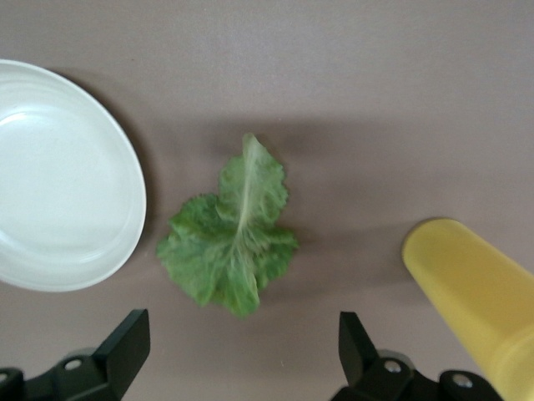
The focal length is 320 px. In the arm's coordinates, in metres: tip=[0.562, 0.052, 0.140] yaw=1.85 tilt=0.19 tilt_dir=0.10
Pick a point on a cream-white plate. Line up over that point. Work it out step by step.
Cream-white plate: at (62, 180)
Where the gripper would land: (260, 225)
Gap right in the image ~ -0.177 m
Gap up in the image ~ 0.040 m
Image right, in the arm's axes = (cos(yaw), sin(yaw)) = (cos(1.85), sin(1.85)) = (-0.276, 0.961)
Image up, in the arm's axes = (-sin(yaw), cos(yaw)) = (-0.961, -0.276)
Move = gap right * image right + gap up * image up = -0.177 * (-0.276, 0.961) + 0.040 * (-0.961, -0.276) = (0.010, -0.181) m
Goal = tip + move = (0.562, 0.052) + (0.010, -0.181) = (0.572, -0.129) m
Distance to move = sqrt(0.010**2 + (-0.181)**2) = 0.181 m
Lined up to begin with (within 0.02 m)? 0.181 >= 0.02, so no
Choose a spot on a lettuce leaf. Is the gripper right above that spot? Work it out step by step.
Lettuce leaf: at (232, 242)
Where the gripper would land: (260, 225)
Gap right in the image ~ -0.026 m
Gap up in the image ~ -0.017 m
Image right, in the arm's axes = (cos(yaw), sin(yaw)) = (cos(1.85), sin(1.85)) = (-0.276, 0.961)
Image up, in the arm's axes = (-sin(yaw), cos(yaw)) = (-0.961, -0.276)
Move = gap right * image right + gap up * image up = -0.026 * (-0.276, 0.961) + (-0.017) * (-0.961, -0.276) = (0.024, -0.020) m
Goal = tip + move = (0.562, 0.052) + (0.024, -0.020) = (0.586, 0.032) m
Distance to move = sqrt(0.024**2 + (-0.020)**2) = 0.031 m
Lined up (within 0.02 m)? 0.031 >= 0.02, so no
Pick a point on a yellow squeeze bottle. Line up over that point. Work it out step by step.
Yellow squeeze bottle: at (471, 282)
Where the gripper would land: (260, 225)
Gap right in the image ~ 0.144 m
Gap up in the image ~ -0.010 m
Image right, in the arm's axes = (cos(yaw), sin(yaw)) = (cos(1.85), sin(1.85)) = (-0.276, 0.961)
Image up, in the arm's axes = (-sin(yaw), cos(yaw)) = (-0.961, -0.276)
Move = gap right * image right + gap up * image up = 0.144 * (-0.276, 0.961) + (-0.010) * (-0.961, -0.276) = (-0.030, 0.141) m
Goal = tip + move = (0.562, 0.052) + (-0.030, 0.141) = (0.532, 0.193) m
Distance to move = sqrt((-0.030)**2 + 0.141**2) = 0.144 m
Lined up to begin with (within 0.02 m)? 0.144 >= 0.02, so no
